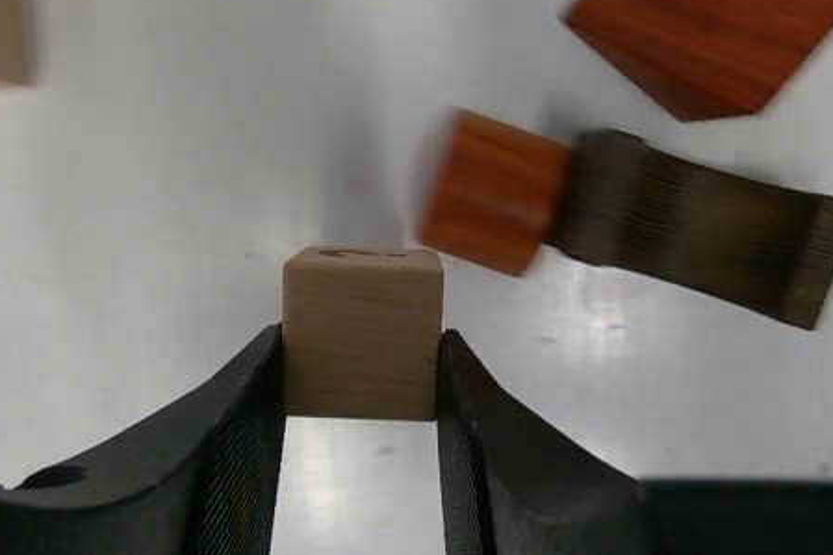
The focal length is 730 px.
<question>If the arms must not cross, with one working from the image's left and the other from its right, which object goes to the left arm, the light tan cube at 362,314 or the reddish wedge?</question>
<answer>The light tan cube.</answer>
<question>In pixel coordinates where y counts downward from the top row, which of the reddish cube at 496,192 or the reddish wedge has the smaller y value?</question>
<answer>The reddish wedge.</answer>
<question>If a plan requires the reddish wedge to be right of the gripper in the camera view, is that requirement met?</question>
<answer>Yes.</answer>
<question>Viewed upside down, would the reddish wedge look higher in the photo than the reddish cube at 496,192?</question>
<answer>No.</answer>
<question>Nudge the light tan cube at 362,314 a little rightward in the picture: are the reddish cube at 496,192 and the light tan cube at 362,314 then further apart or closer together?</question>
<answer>Closer together.</answer>
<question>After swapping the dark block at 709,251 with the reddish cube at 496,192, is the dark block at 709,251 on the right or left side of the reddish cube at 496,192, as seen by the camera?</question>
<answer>Left.</answer>
